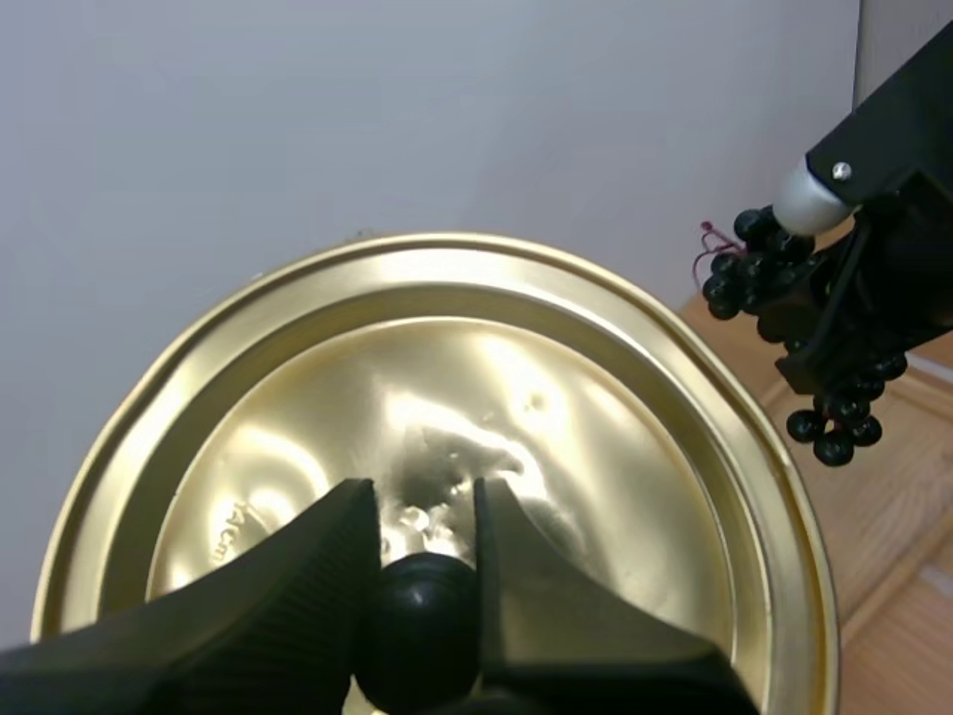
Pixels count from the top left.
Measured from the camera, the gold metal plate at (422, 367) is 14.2 cm away.
